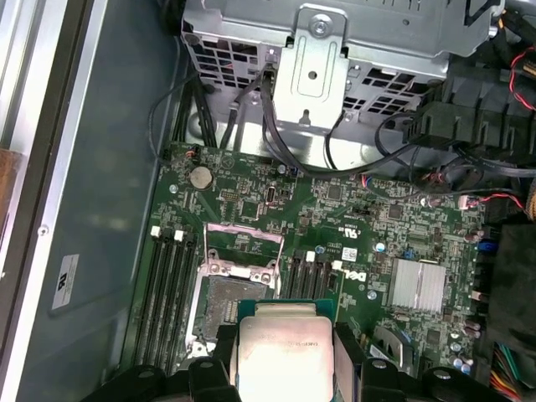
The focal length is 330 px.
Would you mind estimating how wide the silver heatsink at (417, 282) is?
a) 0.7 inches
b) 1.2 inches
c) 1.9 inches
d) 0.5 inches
c
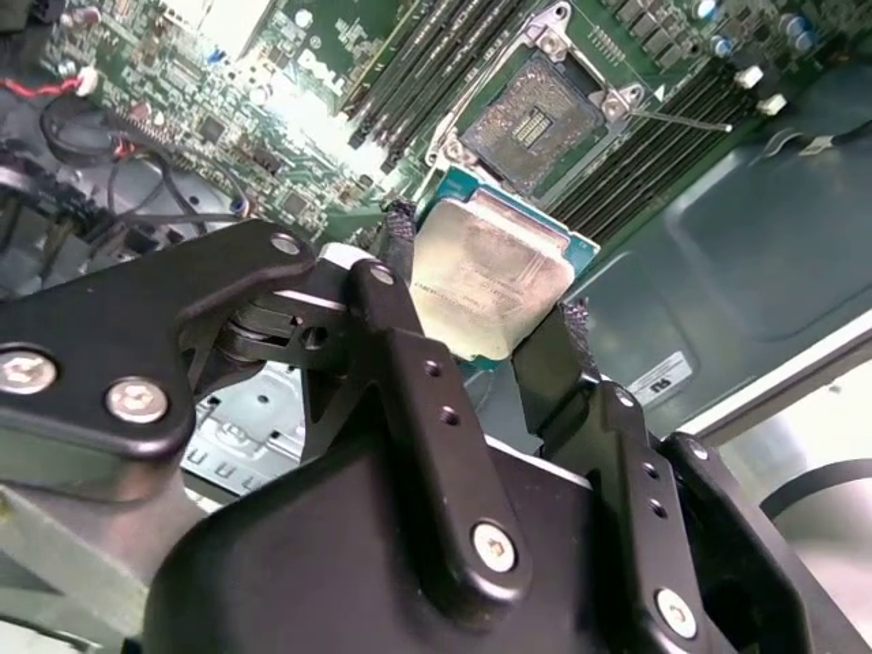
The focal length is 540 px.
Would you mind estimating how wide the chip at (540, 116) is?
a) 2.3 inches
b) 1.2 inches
a
